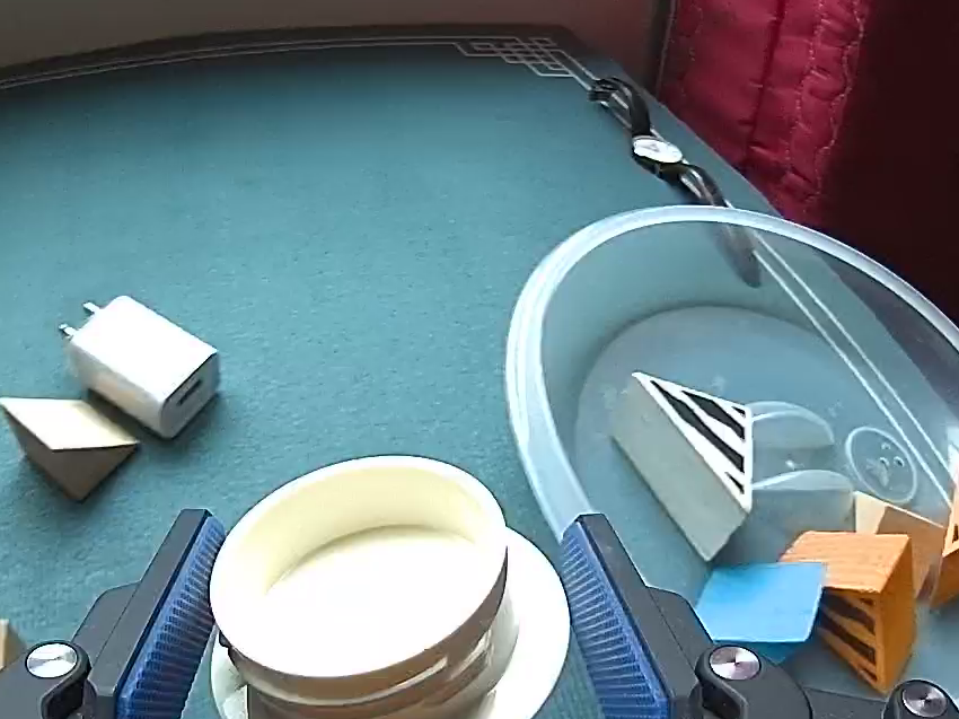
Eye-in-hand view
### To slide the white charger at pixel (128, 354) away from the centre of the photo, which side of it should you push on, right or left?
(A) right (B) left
(A) right

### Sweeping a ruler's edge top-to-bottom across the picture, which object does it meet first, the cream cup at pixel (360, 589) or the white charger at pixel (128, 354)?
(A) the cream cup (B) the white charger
(B) the white charger

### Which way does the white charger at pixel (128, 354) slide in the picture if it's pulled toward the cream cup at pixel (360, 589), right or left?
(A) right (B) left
(A) right

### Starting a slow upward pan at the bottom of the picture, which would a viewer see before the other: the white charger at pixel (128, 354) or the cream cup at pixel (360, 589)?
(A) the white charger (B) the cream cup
(B) the cream cup

